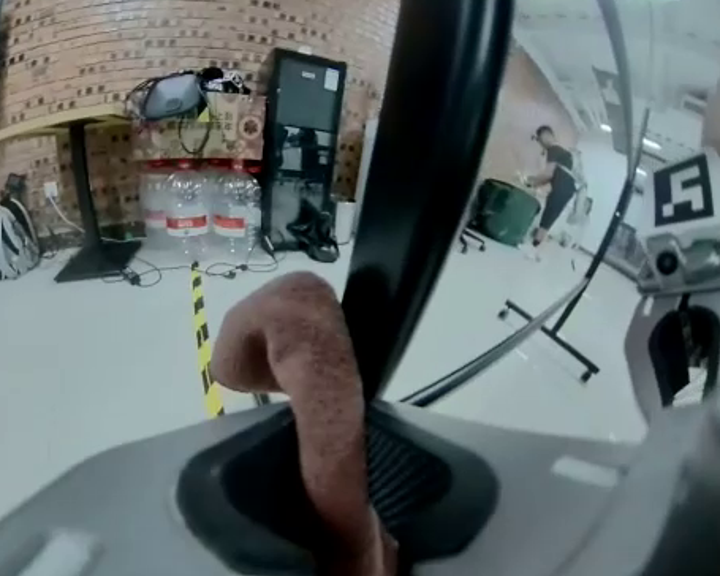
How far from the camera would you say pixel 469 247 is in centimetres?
196.7

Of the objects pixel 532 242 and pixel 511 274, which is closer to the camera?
pixel 511 274

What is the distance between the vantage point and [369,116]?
4.607 ft

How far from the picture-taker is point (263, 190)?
1001 mm

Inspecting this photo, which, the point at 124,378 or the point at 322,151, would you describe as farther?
the point at 322,151

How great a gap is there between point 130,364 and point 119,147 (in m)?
1.113

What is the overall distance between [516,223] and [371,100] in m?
1.818

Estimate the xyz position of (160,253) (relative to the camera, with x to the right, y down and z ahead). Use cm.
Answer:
(-96.4, -16.9, 91.6)

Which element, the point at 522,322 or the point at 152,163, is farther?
the point at 522,322

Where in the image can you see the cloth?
[309, 388]

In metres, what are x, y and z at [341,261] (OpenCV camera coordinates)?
(-0.098, -0.139, 1.257)

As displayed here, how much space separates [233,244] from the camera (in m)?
1.013

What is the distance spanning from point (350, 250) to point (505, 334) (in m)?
0.914

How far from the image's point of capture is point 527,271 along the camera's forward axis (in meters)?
1.885

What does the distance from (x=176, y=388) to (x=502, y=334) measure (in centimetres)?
122.1

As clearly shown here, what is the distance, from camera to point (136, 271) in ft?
2.509

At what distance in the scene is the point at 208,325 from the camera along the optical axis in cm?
66.8

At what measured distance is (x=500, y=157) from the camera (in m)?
2.372
